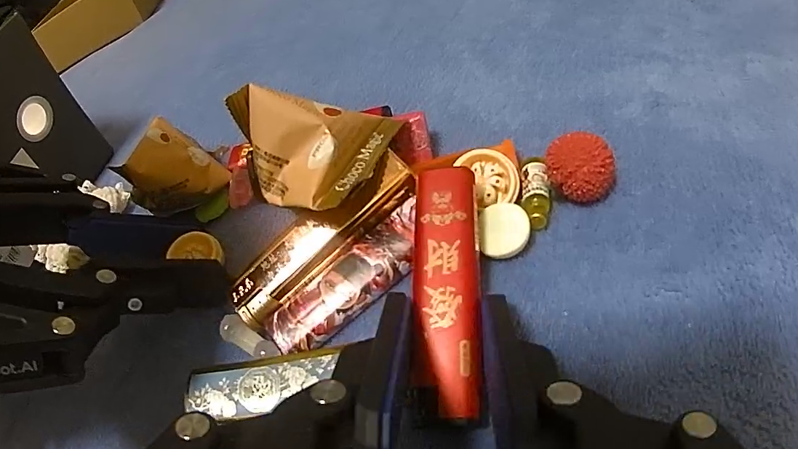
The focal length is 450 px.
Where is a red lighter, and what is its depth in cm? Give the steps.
Position in the image: (445, 275)
Opposite edges: (412, 295), (478, 294)
Apparent size = √((478 − 412)² + (295 − 294)²) = 66 px
Real size ≈ 1.8 cm
Depth = focal length × real size / apparent size = 450 × 1.8 / 66 = 12.3 cm
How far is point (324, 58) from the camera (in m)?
0.250
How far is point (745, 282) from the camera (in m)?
0.110
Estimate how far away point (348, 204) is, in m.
0.146
